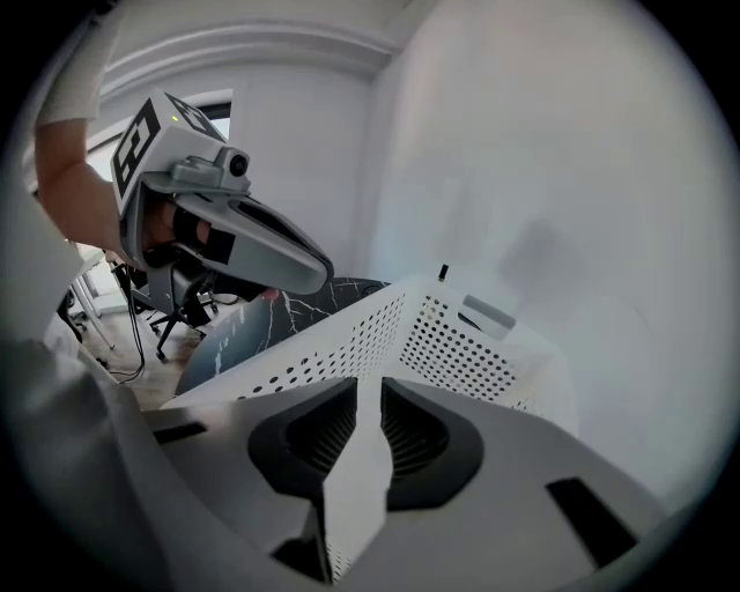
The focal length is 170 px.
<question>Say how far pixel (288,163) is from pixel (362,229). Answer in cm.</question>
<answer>79.9 cm</answer>
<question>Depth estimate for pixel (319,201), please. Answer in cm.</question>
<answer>137.2 cm</answer>
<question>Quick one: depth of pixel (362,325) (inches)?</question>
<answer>8.4 in</answer>
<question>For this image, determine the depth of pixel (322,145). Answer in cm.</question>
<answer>109.7 cm</answer>
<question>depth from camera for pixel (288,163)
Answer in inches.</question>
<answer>43.0 in</answer>
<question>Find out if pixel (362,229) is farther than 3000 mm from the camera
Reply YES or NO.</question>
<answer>NO</answer>
